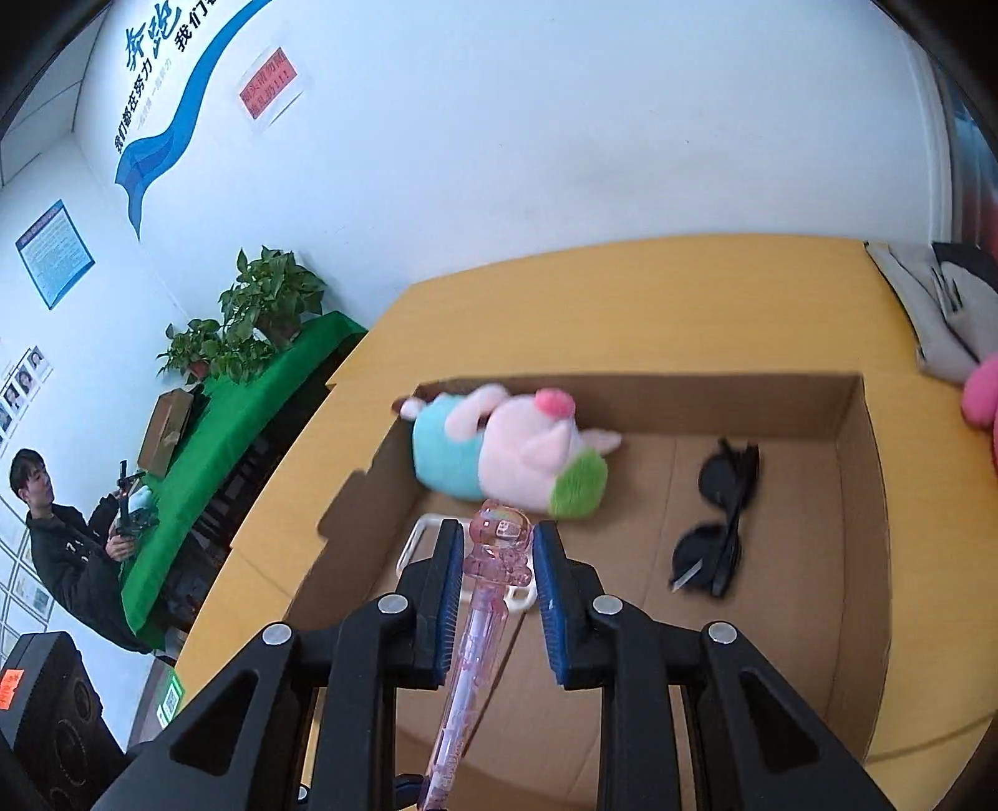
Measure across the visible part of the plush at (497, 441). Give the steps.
True size ≈ 18.1 cm
Opposite edges: (413, 425), (606, 463)
Apparent size = √((606 - 413)² + (463 - 425)²) = 197 px
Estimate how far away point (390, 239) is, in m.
0.887
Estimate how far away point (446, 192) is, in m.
0.732
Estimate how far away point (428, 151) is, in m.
0.659
